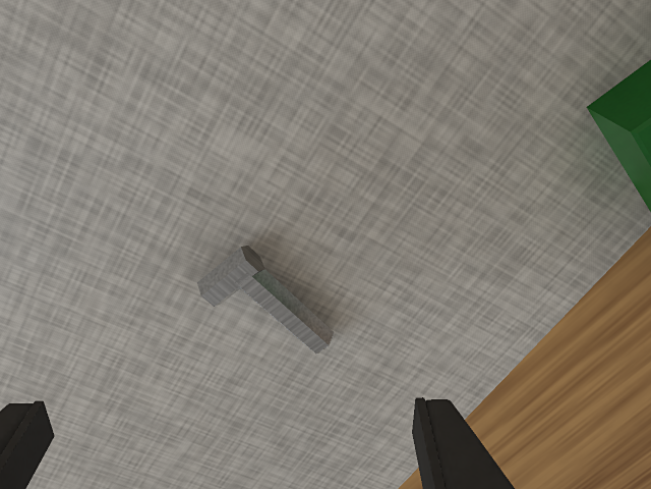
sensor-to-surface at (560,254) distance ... 6 in
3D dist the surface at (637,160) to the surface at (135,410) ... 6 in
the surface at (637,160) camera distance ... 5 in
